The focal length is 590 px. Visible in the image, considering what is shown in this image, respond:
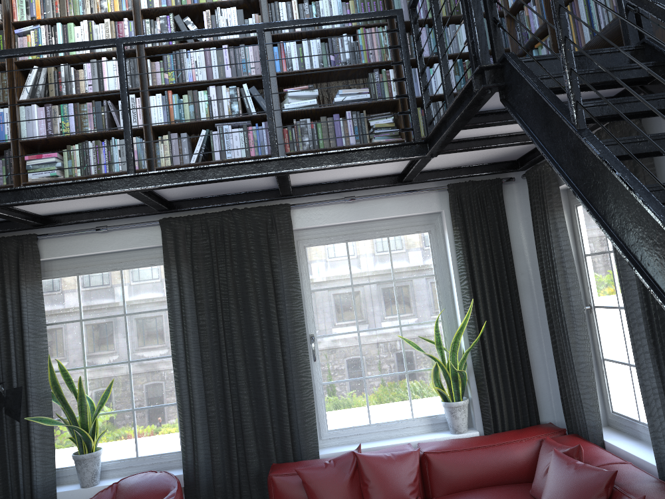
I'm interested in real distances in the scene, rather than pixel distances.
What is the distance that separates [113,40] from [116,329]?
206cm

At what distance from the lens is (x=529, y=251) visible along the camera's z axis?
438cm

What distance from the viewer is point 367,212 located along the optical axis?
435 cm

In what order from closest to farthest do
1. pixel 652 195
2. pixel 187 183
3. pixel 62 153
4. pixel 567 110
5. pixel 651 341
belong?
pixel 652 195 < pixel 567 110 < pixel 651 341 < pixel 187 183 < pixel 62 153

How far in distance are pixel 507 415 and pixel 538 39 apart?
2969mm

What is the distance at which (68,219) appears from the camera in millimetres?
4220

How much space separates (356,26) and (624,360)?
2846mm

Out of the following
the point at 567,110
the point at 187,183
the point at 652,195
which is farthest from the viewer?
the point at 187,183

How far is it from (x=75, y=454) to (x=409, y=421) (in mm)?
2366

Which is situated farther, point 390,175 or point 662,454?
point 390,175

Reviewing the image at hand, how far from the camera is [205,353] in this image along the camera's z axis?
4.11 metres

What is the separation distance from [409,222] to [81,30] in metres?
2.75

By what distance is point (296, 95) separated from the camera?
4132 mm

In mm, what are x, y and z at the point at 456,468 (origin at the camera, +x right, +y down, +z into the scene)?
(791, 1391, 3820)

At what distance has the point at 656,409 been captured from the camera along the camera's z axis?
2.95 meters

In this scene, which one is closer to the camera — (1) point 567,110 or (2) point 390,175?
(1) point 567,110

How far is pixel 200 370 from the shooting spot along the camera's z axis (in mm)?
4141

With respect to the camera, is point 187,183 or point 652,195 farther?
point 187,183

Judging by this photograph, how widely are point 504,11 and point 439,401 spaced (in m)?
2.75

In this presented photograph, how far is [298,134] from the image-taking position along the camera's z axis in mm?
4114

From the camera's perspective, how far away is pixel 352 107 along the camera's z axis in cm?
418

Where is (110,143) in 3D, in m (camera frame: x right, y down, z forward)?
(-1.57, -0.75, 4.13)

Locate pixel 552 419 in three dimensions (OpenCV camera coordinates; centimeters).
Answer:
(158, 122, 429)
